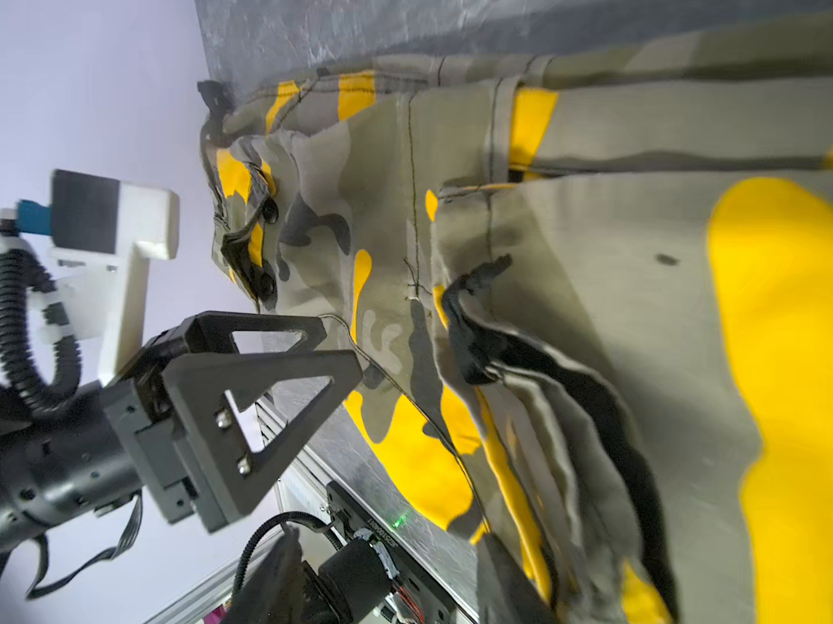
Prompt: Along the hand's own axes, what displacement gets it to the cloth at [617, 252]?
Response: 7.9 centimetres to the right, 5.1 centimetres up, 6.7 centimetres forward

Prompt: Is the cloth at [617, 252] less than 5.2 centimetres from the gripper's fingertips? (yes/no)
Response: no

